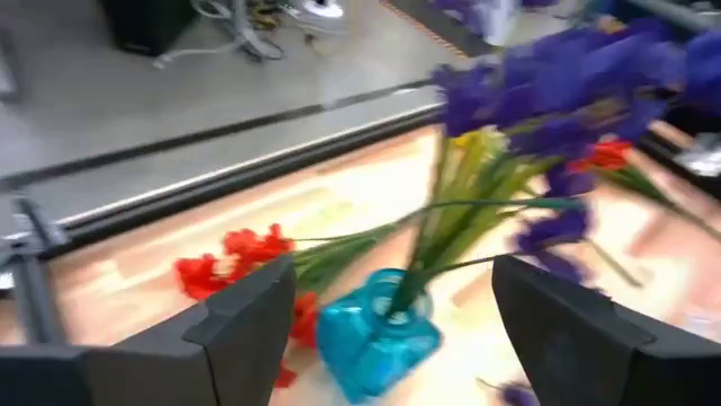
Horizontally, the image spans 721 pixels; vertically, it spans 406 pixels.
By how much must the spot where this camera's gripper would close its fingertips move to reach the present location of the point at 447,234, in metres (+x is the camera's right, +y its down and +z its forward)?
(0.032, -0.005, 0.072)

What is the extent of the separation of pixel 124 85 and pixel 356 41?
152.9 cm

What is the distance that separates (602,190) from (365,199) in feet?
1.248

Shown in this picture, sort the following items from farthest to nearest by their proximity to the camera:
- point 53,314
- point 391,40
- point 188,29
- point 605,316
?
1. point 391,40
2. point 188,29
3. point 53,314
4. point 605,316

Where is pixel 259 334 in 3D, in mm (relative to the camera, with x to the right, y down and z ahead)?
(-22, 27, 78)

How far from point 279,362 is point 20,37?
2699mm

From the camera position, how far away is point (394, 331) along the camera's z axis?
0.231m

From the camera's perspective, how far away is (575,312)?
71 millimetres

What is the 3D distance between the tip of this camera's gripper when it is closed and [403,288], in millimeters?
111

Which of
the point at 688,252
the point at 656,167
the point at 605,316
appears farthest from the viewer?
the point at 656,167

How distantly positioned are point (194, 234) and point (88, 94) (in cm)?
186.0

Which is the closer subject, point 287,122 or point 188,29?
point 287,122

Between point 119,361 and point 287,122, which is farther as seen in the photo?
point 287,122

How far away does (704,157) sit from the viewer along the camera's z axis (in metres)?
0.642

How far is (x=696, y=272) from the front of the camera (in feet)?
1.559

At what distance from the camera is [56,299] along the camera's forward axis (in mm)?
299

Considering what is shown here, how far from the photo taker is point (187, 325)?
64 mm

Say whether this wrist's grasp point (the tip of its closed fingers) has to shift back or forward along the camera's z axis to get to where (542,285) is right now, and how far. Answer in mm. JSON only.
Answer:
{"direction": "back", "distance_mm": 26}

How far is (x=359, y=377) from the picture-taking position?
0.238 meters

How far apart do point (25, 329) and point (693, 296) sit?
0.678 meters

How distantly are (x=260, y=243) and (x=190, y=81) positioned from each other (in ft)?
6.333

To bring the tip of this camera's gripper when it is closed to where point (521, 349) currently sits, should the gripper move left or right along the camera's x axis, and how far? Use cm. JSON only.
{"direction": "right", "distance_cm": 2.9}

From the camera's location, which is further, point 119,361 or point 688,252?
point 688,252

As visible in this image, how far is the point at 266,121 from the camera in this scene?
1847 mm

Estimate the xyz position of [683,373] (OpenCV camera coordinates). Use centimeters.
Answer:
(4.4, 2.3, 5.0)

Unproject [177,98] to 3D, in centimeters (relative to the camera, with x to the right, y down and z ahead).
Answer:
(-93.7, -54.1, 182.4)

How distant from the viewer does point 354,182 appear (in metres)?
0.462
